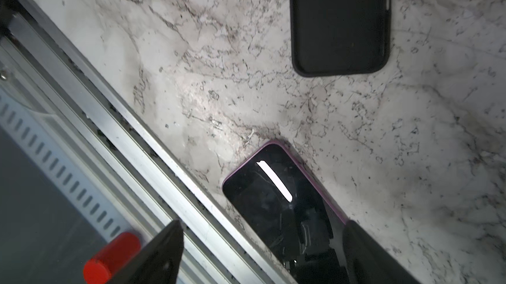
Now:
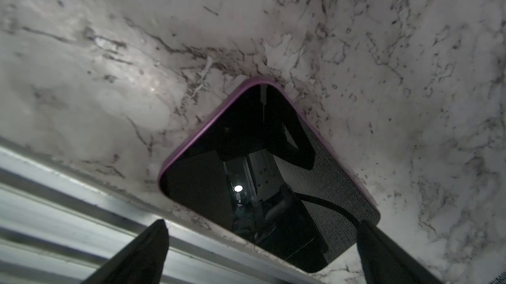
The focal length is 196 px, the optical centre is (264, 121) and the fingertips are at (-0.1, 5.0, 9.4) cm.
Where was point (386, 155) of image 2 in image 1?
[374, 207]
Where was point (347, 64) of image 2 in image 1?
[328, 138]
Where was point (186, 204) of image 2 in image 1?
[234, 204]
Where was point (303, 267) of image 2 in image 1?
out of view
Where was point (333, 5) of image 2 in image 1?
[315, 108]
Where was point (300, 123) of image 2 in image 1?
[296, 168]
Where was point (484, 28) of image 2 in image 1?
[437, 121]
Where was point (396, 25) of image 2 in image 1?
[358, 118]
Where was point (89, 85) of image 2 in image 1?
[205, 137]
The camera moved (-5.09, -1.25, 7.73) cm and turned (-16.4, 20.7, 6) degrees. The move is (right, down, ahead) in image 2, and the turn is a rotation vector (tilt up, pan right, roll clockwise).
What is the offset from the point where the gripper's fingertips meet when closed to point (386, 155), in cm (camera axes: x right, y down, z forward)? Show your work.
In image 1: (374, 207)
Lens distortion: small
With the camera's turn undone = (374, 207) rotated by (16.4, -20.7, -6) degrees = (293, 133)
Shift in x = 293 - 386 = -93 px
Pixels from centre = 293 - 264 = 29 px
Depth = (focal length * move right - pixels from centre * move ahead) / shift = (196 * (-5.09) - 29 * 7.73) / (-93) = (-997.64 - 224.17) / (-93) = -1221.81 / (-93) = 13.1 cm
Right of the camera ~ 8.3 cm
Down from the camera ~ 2.2 cm
From the fingertips = (right, down, depth) - fingertips = (8.3, 2.2, 13.1) - (-0.1, 5.0, 9.4) = (8.4, -2.8, 3.7) cm
Between the fingers? no
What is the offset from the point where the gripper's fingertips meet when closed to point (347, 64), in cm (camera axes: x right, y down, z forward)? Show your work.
In image 1: (328, 138)
Lens distortion: small
With the camera's turn undone = (328, 138) rotated by (16.4, -20.7, -6) degrees = (254, 78)
Shift in x = 254 - 347 = -93 px
Pixels from centre = 254 - 264 = -10 px
Depth = (focal length * move right - pixels from centre * move ahead) / shift = (196 * (-5.09) - (-10) * 7.73) / (-93) = (-997.64 - (-77.3)) / (-93) = -920.34 / (-93) = 9.9 cm
Right of the camera ~ 4.2 cm
Down from the camera ~ -2.7 cm
From the fingertips = (right, down, depth) - fingertips = (4.2, -2.7, 9.9) - (-0.1, 5.0, 9.4) = (4.3, -7.7, 0.5) cm
Between the fingers? no
